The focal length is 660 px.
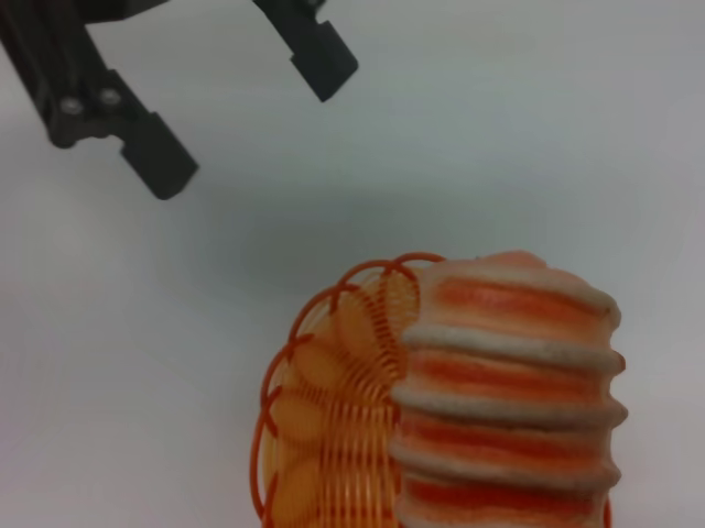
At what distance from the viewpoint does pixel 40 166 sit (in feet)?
1.066

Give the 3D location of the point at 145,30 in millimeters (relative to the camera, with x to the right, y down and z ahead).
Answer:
(-116, -128, 364)

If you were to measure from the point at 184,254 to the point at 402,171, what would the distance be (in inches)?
4.69

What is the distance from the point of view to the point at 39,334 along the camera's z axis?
11.57 inches

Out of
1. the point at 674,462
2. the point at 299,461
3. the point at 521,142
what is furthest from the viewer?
the point at 521,142

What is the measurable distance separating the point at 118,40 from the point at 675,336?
1.067 ft

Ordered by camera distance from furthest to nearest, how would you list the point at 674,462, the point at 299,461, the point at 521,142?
1. the point at 521,142
2. the point at 674,462
3. the point at 299,461

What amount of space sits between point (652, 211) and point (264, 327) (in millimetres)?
214

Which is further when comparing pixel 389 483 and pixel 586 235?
pixel 586 235

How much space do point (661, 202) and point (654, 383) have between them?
0.332ft

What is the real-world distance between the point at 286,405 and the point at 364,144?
6.12 inches

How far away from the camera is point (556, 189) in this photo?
357mm

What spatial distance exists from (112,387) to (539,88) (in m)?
0.275

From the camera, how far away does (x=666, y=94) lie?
0.392 metres

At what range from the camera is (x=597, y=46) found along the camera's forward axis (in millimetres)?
400

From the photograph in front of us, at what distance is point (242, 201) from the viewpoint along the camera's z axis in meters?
0.331

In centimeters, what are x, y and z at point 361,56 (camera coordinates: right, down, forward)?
(0.1, -11.8, 37.6)

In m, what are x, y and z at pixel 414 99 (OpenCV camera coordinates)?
(0.030, -0.092, 0.368)

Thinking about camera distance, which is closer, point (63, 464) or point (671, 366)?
point (63, 464)

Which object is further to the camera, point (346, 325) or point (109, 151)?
point (109, 151)

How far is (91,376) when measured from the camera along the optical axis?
290 mm

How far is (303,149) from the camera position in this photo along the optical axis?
34.8cm

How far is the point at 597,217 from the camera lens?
35.4 centimetres
